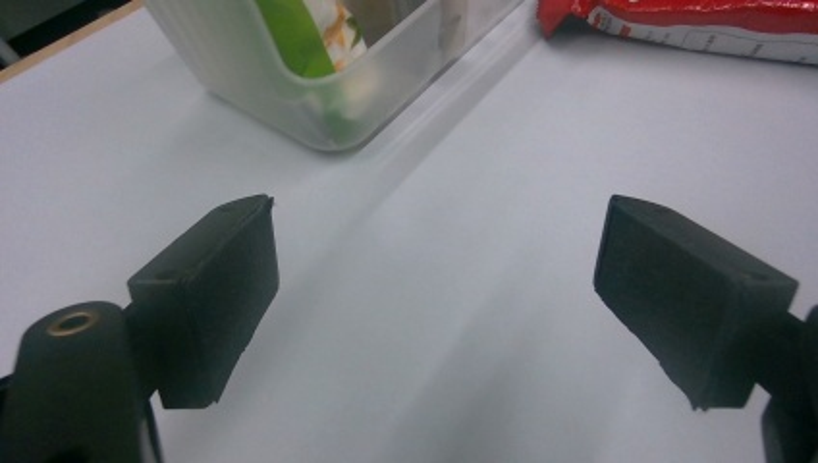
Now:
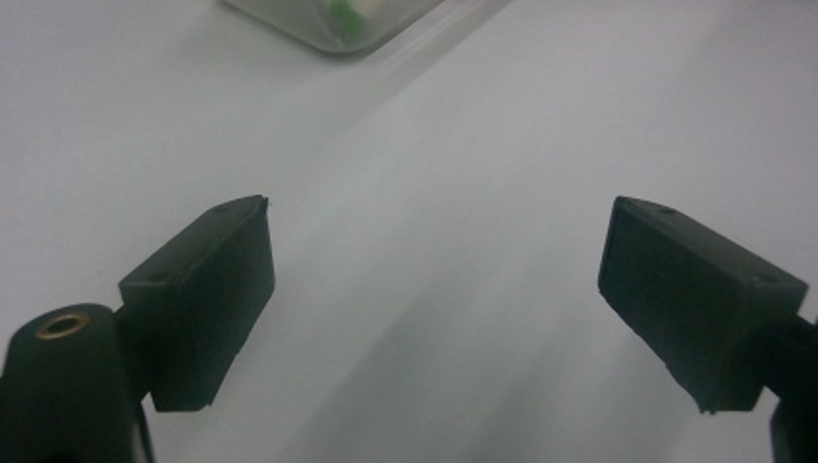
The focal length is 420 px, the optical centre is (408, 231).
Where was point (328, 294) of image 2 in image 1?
[337, 422]
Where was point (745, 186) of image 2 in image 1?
hidden
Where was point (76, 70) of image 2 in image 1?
[73, 173]
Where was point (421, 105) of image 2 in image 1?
[415, 204]
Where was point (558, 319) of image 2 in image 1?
[562, 442]
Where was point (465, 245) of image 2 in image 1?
[468, 362]
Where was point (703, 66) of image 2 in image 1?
[683, 151]
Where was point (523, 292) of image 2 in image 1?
[527, 413]
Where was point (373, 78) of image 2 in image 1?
[366, 175]
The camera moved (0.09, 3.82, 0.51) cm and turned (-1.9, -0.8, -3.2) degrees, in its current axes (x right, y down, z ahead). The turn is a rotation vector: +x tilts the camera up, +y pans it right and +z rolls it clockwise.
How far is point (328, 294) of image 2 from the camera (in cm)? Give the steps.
Same point in image 1: (337, 422)
Lens distortion: small
Without the rotation = (337, 422) rotated by (1.9, 0.8, 3.2) degrees = (334, 401)
Disparity in y = 401 − 294 = 107 px
Pixels from centre = 401 − 231 = 170 px
Depth = (focal length × move down − pixels from centre × move ahead) / disparity = (420 × 3.82 − 170 × 0.51) / 107 = (1604.4 − 86.7) / 107 = 1517.7 / 107 = 14.2 cm
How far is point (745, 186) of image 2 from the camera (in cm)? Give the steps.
Same point in image 1: hidden, so can't triangulate
Depth by eye ≈ 15.1 cm
